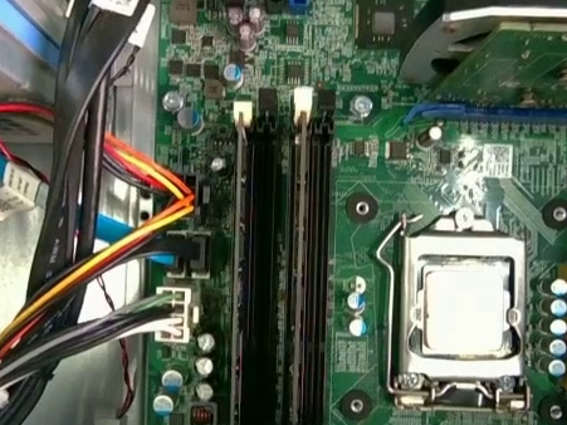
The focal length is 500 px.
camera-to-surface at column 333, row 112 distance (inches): 7.6
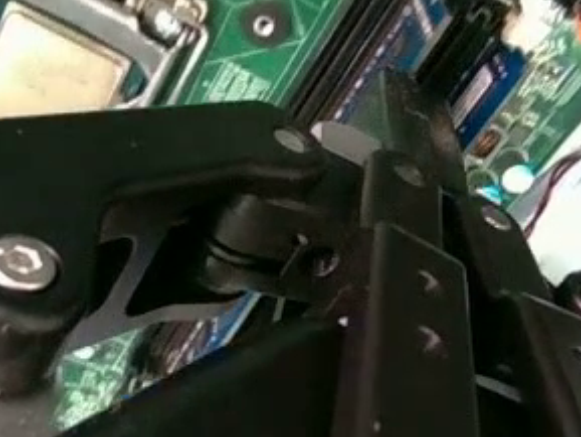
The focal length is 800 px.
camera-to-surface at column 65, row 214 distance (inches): 3.4
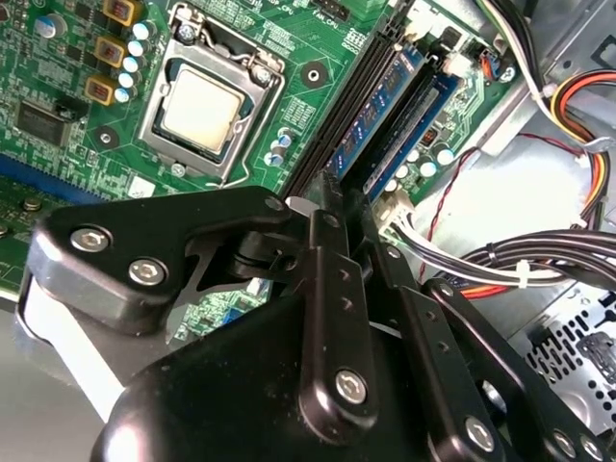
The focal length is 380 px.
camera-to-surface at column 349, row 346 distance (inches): 2.9
